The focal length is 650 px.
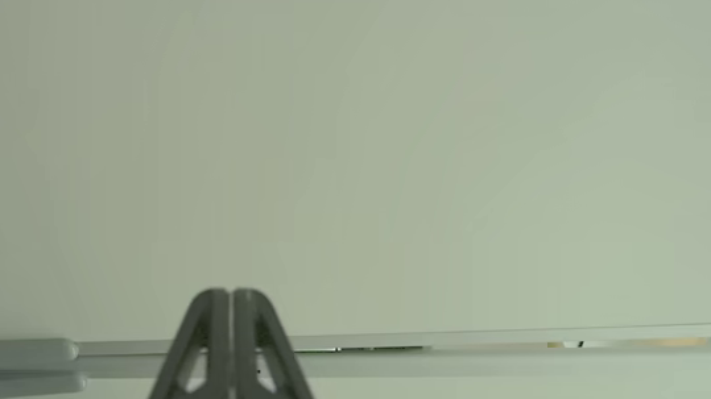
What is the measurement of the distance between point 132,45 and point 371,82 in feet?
0.795

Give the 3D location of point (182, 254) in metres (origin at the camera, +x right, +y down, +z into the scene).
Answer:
(-0.210, 0.067, 0.777)

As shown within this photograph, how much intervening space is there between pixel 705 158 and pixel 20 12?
0.728m

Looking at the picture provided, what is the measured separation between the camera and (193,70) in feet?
2.148

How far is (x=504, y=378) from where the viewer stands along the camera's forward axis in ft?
3.165

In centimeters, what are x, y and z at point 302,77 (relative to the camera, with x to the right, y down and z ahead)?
(-5.4, -12.3, 67.7)

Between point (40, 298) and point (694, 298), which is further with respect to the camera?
point (694, 298)

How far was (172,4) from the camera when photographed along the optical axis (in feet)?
2.020

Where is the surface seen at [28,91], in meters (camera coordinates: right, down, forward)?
(-0.335, -0.116, 0.635)

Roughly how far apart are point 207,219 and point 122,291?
16.3 centimetres

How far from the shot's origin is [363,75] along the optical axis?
68.6 cm

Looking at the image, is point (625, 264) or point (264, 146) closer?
point (264, 146)

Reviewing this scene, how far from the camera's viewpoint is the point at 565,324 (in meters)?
0.917

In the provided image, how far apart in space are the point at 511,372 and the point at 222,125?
1.809 ft

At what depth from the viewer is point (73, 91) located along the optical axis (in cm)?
64.3

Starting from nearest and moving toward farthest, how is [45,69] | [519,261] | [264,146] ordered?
1. [45,69]
2. [264,146]
3. [519,261]

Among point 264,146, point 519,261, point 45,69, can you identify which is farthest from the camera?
point 519,261

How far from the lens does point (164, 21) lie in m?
0.624

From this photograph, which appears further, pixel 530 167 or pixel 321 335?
pixel 321 335

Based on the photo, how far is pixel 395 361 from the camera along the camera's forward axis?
0.926 meters

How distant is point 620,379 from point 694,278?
0.626ft

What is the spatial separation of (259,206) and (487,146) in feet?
0.834

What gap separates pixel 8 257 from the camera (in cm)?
74.2
